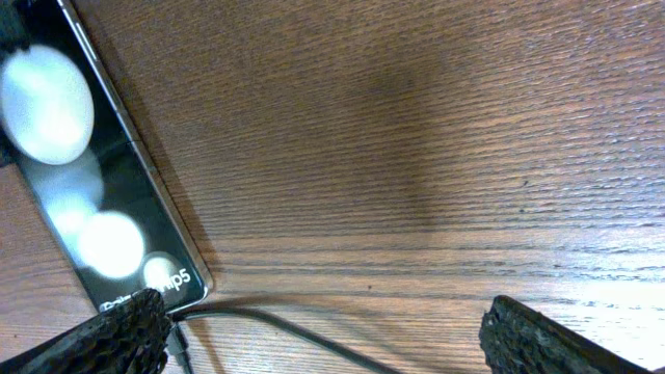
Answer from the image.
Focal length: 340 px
Q1. Compute the depth of the surface at (268,129) in camera coordinates. Answer in centimeters.
A1. 14.1 centimetres.

Q2. Measure how much further back the surface at (75,308) is relative to the surface at (198,332). Answer in centimeters.
A2. 3.3 centimetres.

Q3. Looking at this photo, what's the depth of the surface at (79,37)? Answer in centimeters.
A3. 15.3 centimetres.

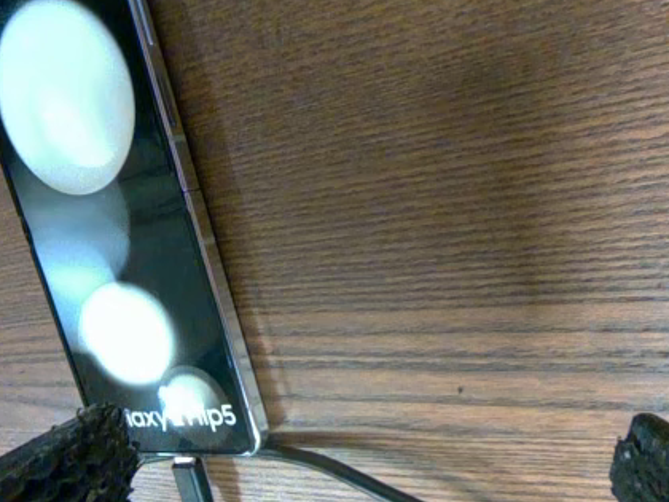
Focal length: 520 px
Q4. Compute the depth of the surface at (2,133) in camera coordinates. Answer in centimeters.
A4. 17.5 centimetres.

Q5. Measure how much further back the surface at (462,346) is relative to the surface at (586,128). Answer in centimeters.
A5. 2.5 centimetres.

Q6. Looking at this photo, what's the depth of the surface at (222,362)? Answer in centimeters.
A6. 15.8 centimetres.

